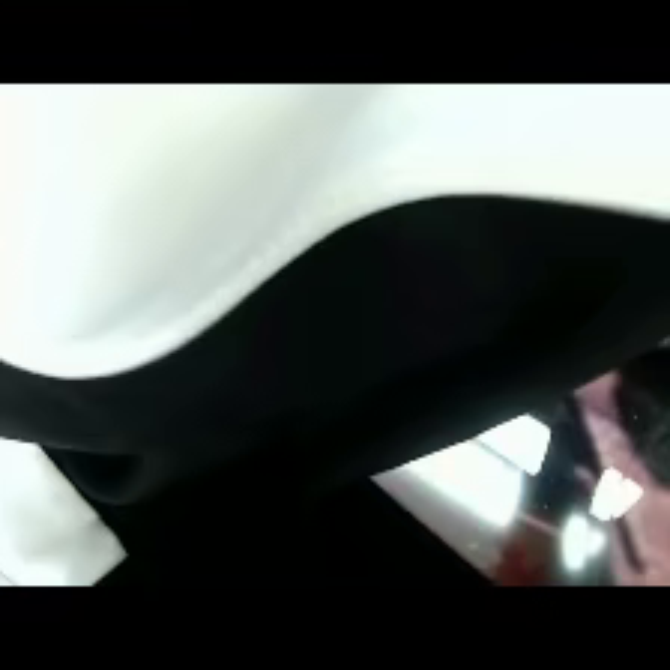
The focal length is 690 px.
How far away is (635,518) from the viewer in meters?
0.14

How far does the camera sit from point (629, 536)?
0.475 ft

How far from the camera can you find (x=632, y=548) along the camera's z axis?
0.478 feet
